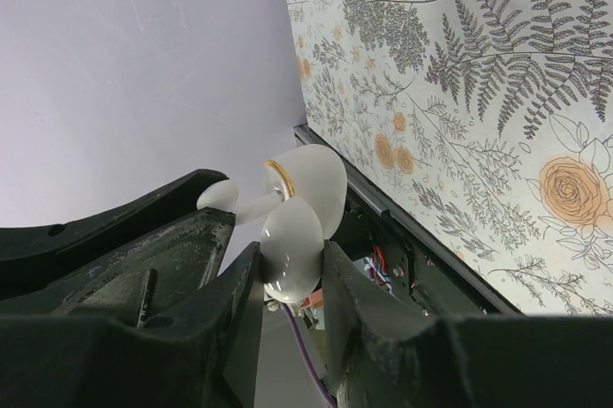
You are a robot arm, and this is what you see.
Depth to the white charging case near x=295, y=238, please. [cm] ~12.4 cm.
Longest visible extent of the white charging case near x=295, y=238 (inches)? ~1.5 in.
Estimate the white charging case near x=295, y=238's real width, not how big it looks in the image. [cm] ~2.0 cm.
